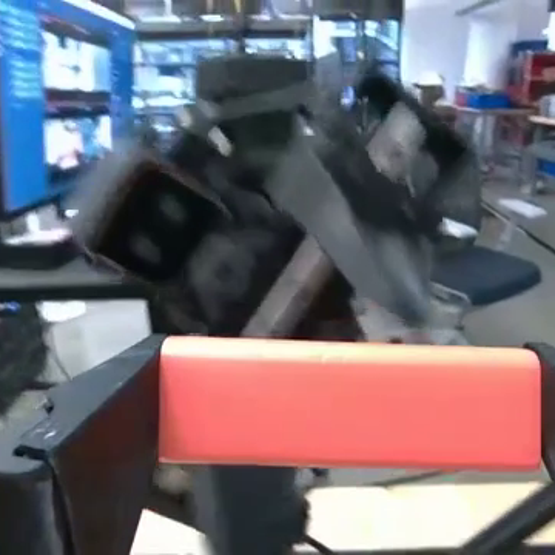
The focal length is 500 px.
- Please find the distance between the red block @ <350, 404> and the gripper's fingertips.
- 17 mm
